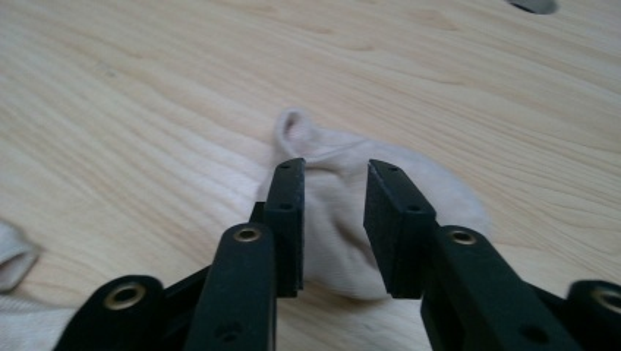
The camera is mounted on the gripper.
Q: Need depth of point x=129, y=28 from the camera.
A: 21.4 centimetres
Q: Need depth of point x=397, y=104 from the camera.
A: 19.3 centimetres
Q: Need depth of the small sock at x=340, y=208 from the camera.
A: 13.2 centimetres
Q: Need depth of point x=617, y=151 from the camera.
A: 18.8 centimetres
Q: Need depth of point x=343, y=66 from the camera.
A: 20.9 centimetres
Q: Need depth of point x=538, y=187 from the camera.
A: 16.8 centimetres
